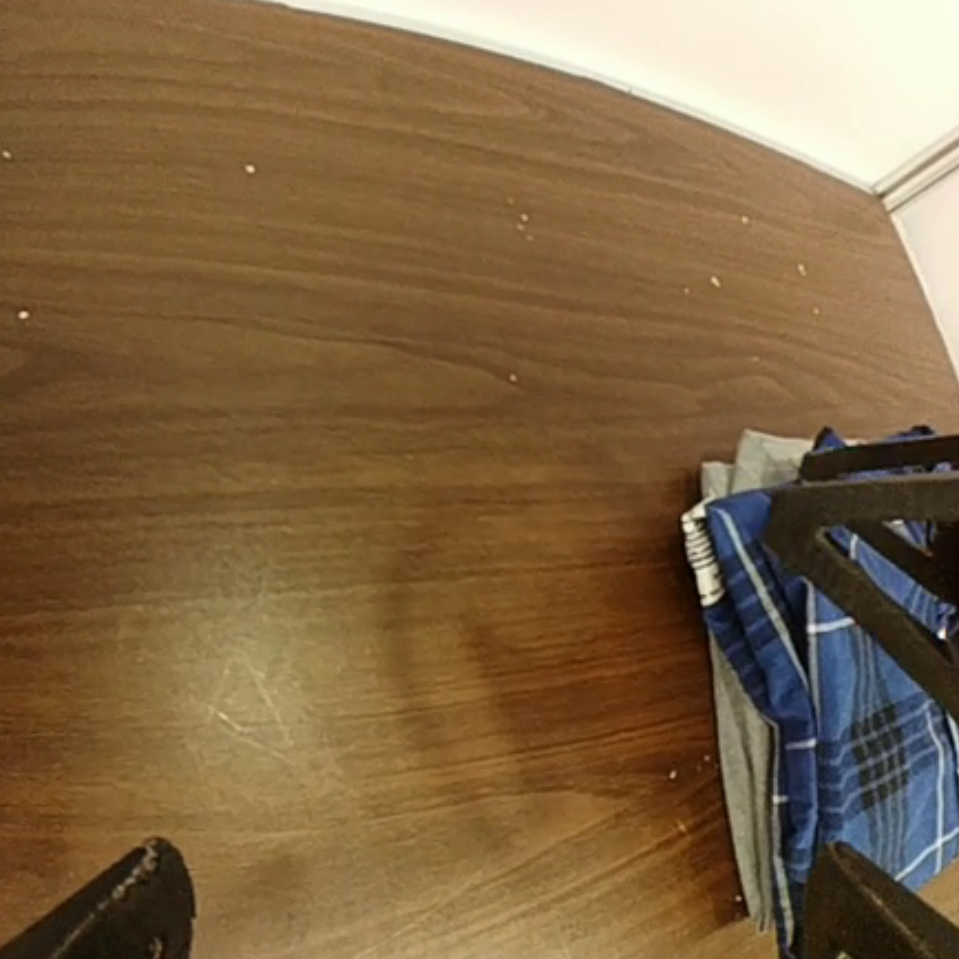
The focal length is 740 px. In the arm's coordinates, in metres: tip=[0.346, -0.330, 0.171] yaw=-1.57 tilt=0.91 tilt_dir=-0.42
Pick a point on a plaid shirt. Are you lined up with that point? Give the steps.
Plaid shirt: pixel (880, 774)
Going straight down, the gripper lands at: (271, 826)
Offset right in the image ≈ 0.232 m
Offset up in the image ≈ 0.012 m
Image right, in the arm's axes = (cos(yaw), sin(yaw)) = (cos(-1.57), sin(-1.57)) = (0.001, -1.000)
Image up, in the arm's axes = (-sin(yaw), cos(yaw)) = (1.000, 0.001)
Move = offset right × image right + offset up × image up = 0.232 × (0.001, -1.000) + 0.012 × (1.000, 0.001) = (0.012, -0.232) m
New position = tip + move = (0.346, -0.330) + (0.012, -0.232) = (0.358, -0.562) m
Length of the move = √(0.012² + (-0.232)²) = 0.232 m
Lined up (within 0.02 m)? 0.232 ≥ 0.02, so no
